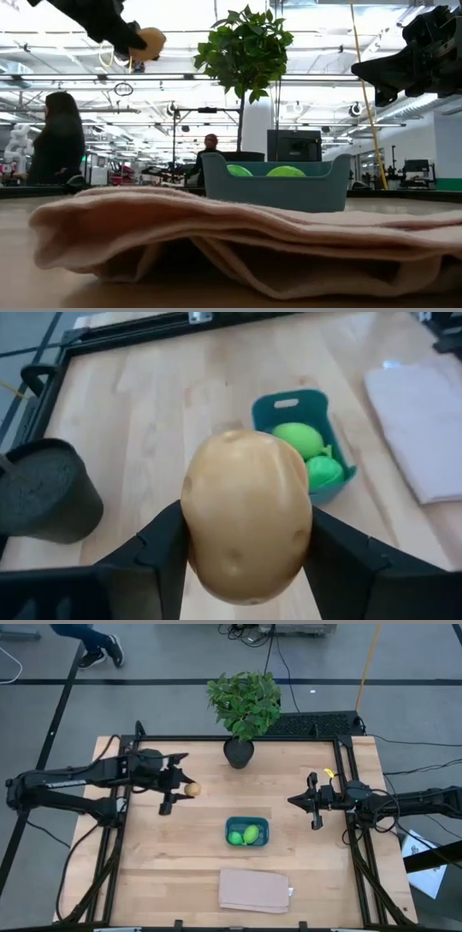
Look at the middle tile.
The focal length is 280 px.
**Can u tell how long the potato near (246, 516) is**
That's around 55 mm.

**How wide is the potato near (246, 516), for grasping purposes?**
It's about 39 mm across.

